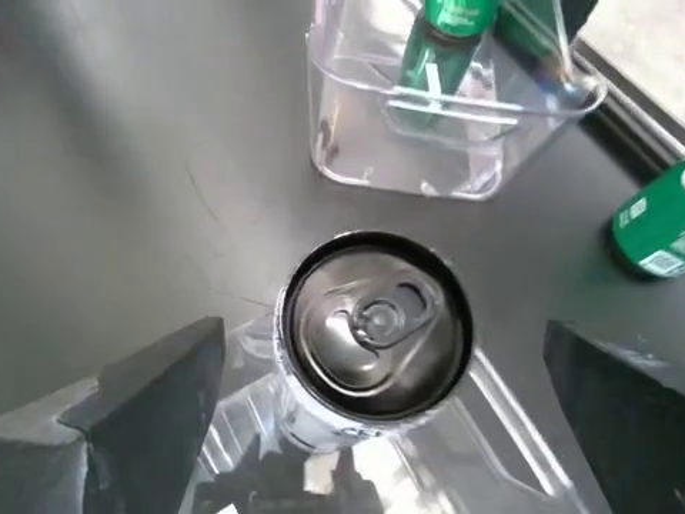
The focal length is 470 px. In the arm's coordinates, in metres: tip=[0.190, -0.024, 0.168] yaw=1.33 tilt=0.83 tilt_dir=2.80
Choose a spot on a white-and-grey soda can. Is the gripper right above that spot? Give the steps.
White-and-grey soda can: at (377, 327)
Spot straight below the gripper: (371, 358)
Offset right in the picture ≈ 0.001 m
Offset up in the picture ≈ 0.008 m
Picture right, in the arm's axes = (cos(yaw), sin(yaw)) = (cos(1.33), sin(1.33)) = (0.238, 0.971)
Picture up, in the arm's axes = (-sin(yaw), cos(yaw)) = (-0.971, 0.238)
Move = offset right * picture right + offset up * picture up = 0.001 * (0.238, 0.971) + 0.008 * (-0.971, 0.238) = (-0.008, 0.003) m
New position = tip + move = (0.190, -0.024) + (-0.008, 0.003) = (0.182, -0.021) m
Length of the move = sqrt((-0.008)^2 + 0.003^2) = 0.009 m
Lined up (within 0.02 m)? 0.009 < 0.02, so yes
